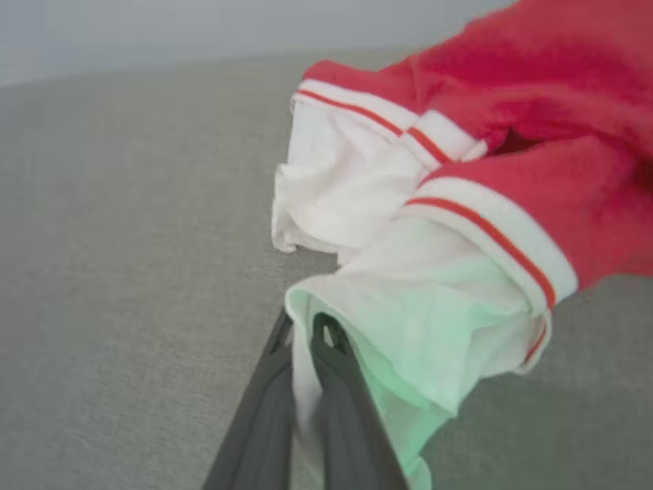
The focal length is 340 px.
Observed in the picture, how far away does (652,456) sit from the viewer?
0.420ft

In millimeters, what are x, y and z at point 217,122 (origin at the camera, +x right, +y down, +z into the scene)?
(-88, -98, 270)

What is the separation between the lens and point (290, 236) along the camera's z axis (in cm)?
19.3

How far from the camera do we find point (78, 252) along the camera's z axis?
0.224 metres

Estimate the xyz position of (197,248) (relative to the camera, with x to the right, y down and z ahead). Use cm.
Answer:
(-8.2, 0.2, 20.8)

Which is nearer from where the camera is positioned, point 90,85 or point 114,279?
point 114,279

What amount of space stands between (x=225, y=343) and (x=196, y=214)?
0.094 m

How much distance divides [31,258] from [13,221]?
0.055 metres

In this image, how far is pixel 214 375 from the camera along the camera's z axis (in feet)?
0.549

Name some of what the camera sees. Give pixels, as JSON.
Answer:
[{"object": "garment", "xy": [449, 224]}]

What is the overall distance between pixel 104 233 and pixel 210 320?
11.6cm

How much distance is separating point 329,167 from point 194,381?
132mm

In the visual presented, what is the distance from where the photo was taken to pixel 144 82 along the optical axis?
13.37 inches

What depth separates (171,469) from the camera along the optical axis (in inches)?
5.92

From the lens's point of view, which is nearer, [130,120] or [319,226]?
[319,226]

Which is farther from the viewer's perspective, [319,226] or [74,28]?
[74,28]

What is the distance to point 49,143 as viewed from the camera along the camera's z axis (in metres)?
0.304

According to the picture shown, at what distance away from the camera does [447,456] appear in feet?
0.452
